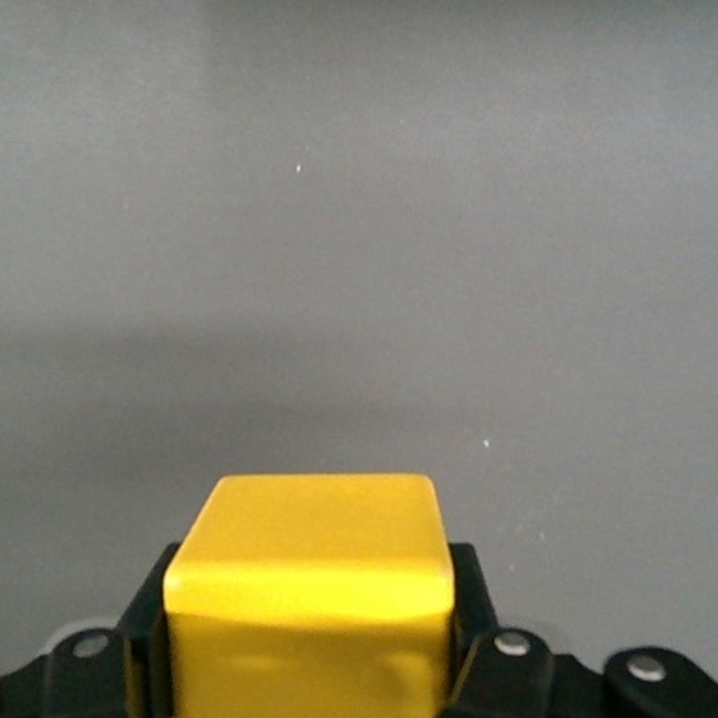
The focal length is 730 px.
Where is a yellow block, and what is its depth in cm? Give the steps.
Pixel: (307, 583)
Edge pixels: (170, 628), (448, 628)
Apparent size = 448 - 170 = 278 px
Real size: about 4.7 cm
Distance = focal length * real size / apparent size = 730 * 4.7 / 278 = 12.3 cm
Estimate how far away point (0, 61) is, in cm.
48.0
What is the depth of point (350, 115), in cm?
47.7
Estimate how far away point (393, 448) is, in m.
0.530
